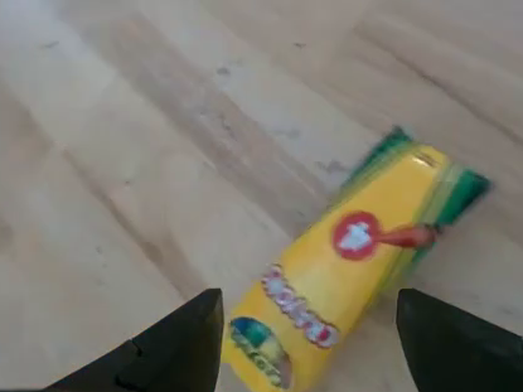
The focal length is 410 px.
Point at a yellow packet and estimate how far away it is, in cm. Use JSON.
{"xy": [340, 277], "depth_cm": 11.5}
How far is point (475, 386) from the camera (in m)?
0.07
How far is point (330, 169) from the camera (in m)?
0.14
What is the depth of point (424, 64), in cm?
13.6
